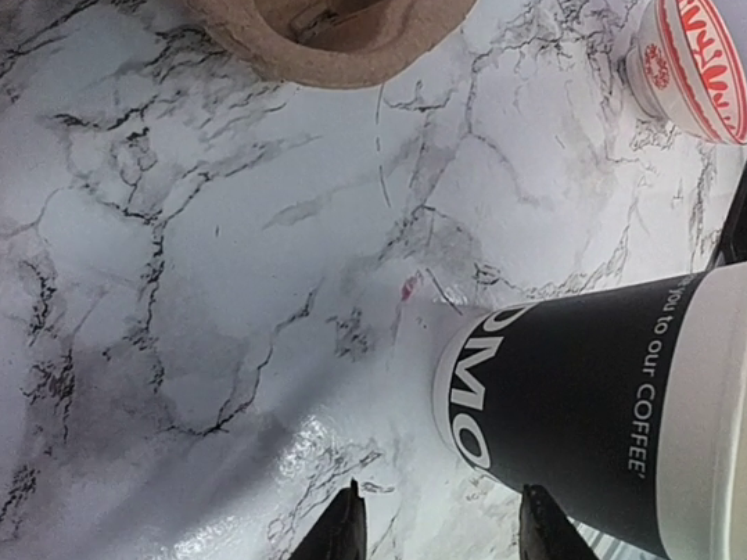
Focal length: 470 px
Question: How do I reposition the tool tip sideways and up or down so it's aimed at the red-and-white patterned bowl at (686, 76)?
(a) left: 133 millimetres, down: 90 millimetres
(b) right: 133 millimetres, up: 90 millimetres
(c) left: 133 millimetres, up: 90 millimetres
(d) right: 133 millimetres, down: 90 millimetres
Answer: b

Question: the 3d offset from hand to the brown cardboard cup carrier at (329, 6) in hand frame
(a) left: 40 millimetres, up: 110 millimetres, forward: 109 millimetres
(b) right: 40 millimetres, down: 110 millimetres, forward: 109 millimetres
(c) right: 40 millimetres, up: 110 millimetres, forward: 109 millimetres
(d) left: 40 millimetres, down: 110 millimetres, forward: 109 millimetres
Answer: a

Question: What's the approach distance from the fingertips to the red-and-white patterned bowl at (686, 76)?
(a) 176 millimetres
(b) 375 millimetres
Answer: a

